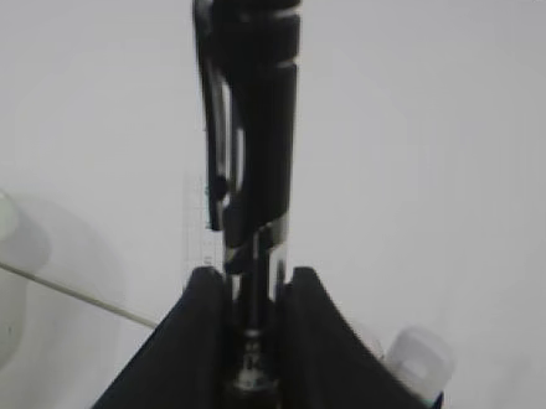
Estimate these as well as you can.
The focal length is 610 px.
The estimated depth of pixel (369, 342) from the camera is 289 mm.
Measured from the camera, pixel (37, 350) is 285 mm away.
Between pixel (263, 68) and pixel (453, 159), the distance is 352 mm.
